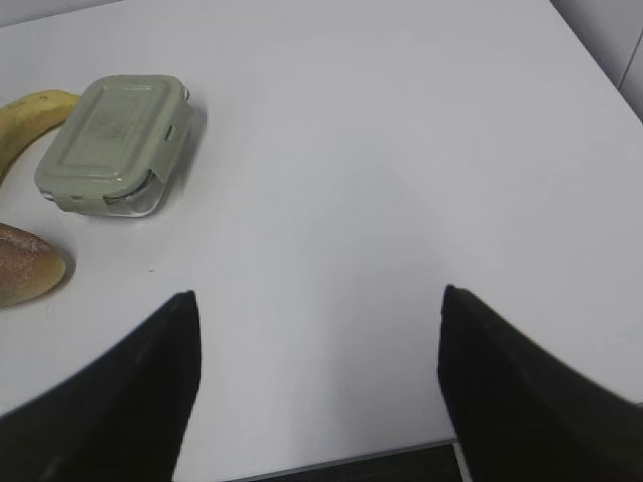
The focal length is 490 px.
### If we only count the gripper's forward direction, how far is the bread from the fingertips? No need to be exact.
23 cm.

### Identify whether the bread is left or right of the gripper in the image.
Left.

